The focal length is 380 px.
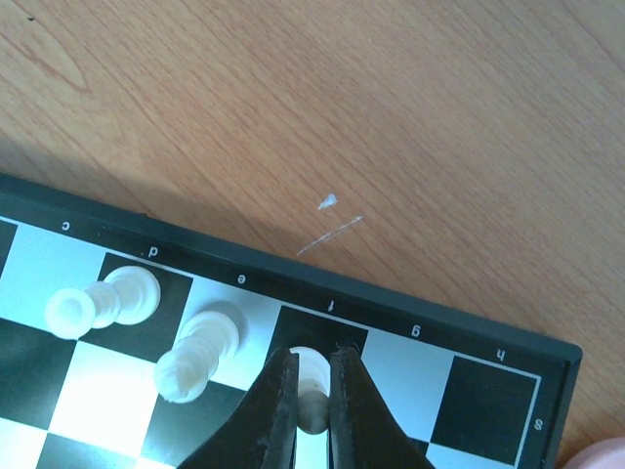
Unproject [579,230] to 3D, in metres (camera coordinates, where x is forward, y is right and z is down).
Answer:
(0.154, 0.108, -0.002)

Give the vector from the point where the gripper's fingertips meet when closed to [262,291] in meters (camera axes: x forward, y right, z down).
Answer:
(0.036, -0.019, -0.014)

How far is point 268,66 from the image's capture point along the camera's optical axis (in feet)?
0.500

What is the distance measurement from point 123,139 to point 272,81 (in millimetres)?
63

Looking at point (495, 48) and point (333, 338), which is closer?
point (333, 338)

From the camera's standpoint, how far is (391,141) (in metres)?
0.153

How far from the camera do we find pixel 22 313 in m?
0.129

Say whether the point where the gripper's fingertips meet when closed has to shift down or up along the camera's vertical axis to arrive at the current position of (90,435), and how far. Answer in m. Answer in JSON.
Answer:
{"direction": "down", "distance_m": 0.034}

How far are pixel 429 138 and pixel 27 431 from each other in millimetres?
178

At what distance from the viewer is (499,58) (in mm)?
156

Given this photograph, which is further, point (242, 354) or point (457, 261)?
point (457, 261)

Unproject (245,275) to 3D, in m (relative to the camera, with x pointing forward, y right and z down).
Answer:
(0.132, -0.023, 0.014)

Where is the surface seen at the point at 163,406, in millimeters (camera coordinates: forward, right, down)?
(129, -51, 59)

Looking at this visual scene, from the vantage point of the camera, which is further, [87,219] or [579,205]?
[579,205]

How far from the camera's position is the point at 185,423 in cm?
12.9

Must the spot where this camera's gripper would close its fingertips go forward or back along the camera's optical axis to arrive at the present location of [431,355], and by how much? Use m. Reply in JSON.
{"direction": "forward", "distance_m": 0.037}

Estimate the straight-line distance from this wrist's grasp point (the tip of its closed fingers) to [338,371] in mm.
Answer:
22

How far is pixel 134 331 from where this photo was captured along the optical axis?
0.425ft

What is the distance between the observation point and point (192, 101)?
15.1cm

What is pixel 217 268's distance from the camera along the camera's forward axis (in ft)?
0.431

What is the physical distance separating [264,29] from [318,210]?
76 mm

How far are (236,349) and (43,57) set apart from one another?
0.450 feet

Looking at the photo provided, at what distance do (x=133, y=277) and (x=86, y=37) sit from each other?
0.101 metres

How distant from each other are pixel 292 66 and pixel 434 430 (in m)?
0.146

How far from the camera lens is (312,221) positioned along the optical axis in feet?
0.493
